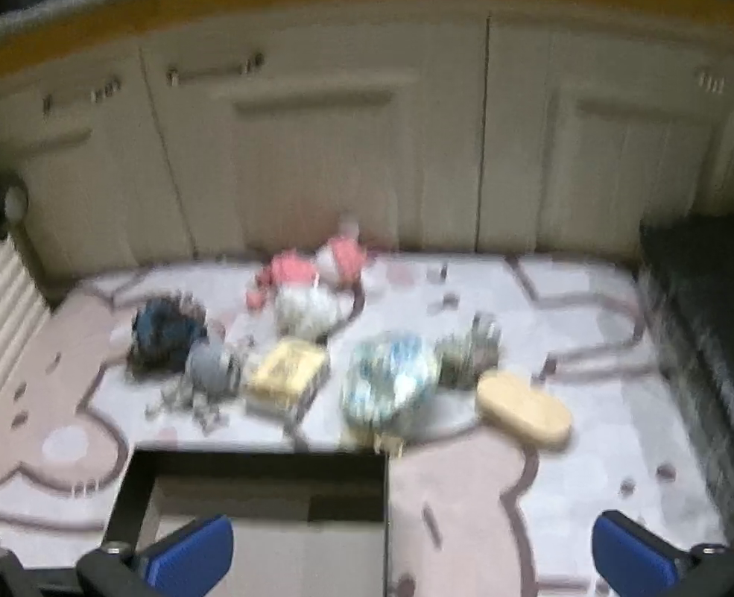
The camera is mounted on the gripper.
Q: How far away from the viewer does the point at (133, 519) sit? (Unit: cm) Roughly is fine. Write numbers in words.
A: thirty-six centimetres
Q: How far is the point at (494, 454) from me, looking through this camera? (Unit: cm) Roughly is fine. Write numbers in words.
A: forty-four centimetres
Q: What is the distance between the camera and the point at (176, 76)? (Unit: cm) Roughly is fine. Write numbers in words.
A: fifty-three centimetres
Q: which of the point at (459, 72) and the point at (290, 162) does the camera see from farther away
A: the point at (290, 162)
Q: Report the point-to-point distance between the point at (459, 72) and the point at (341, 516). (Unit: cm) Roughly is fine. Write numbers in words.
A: forty-two centimetres
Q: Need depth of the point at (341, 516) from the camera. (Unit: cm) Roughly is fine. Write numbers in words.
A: forty centimetres
